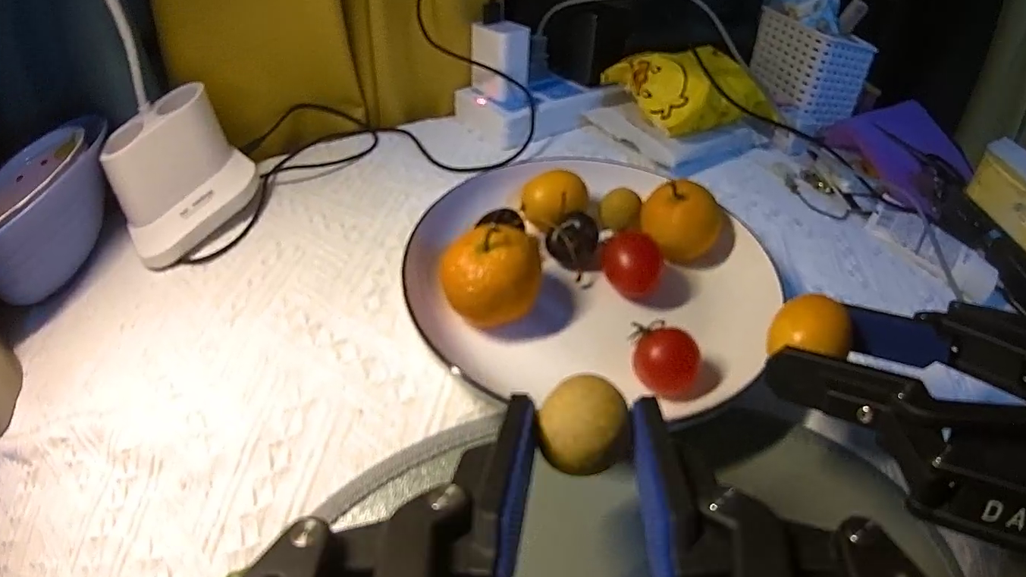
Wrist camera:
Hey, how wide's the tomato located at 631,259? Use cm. about 2.8 cm
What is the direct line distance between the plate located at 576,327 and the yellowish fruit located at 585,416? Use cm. about 10.2 cm
